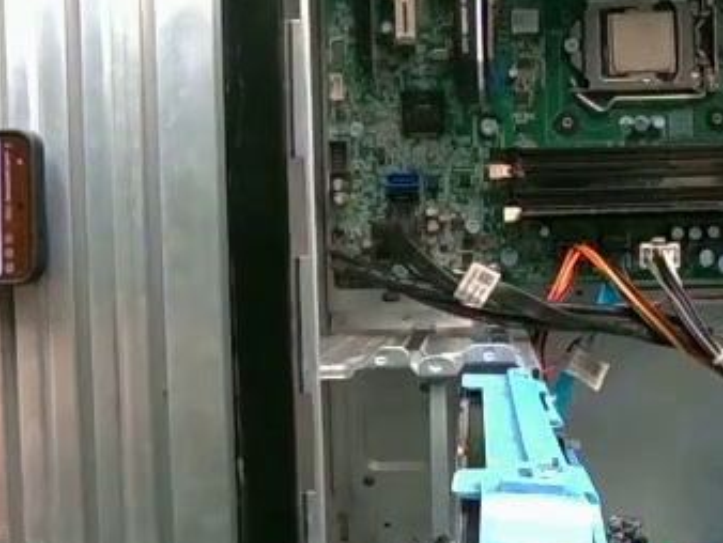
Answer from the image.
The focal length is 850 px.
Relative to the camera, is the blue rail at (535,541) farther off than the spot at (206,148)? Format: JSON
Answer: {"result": false}
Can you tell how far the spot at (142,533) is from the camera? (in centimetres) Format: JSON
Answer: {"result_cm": 46.5}
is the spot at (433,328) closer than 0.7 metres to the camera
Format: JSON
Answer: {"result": true}
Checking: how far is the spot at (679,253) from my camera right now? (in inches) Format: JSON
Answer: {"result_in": 15.8}
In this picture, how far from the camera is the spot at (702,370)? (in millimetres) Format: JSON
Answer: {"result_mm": 425}
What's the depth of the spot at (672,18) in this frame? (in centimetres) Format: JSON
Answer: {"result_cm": 39.6}
